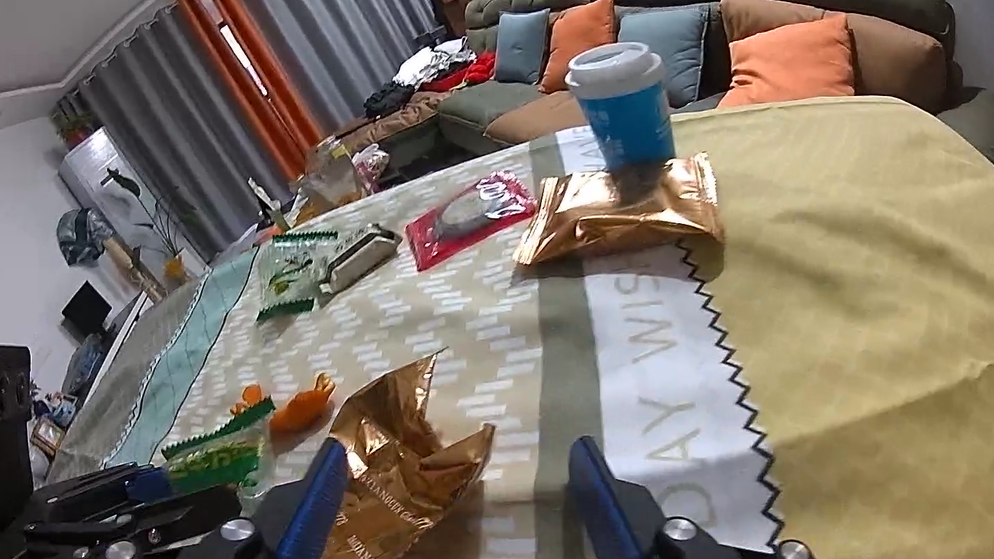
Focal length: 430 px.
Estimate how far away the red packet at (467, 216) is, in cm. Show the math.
Actual span: about 8.3 cm
Edges: (410, 246), (524, 187)
Span in the image = sqrt((524 - 410)^2 + (246 - 187)^2) = 128 px
Distance from the camera = focal length * actual span / span in the image = 430 * 8.3 / 128 = 27.9 cm
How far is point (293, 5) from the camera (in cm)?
252.4
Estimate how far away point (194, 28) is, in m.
2.301
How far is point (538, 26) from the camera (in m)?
1.548
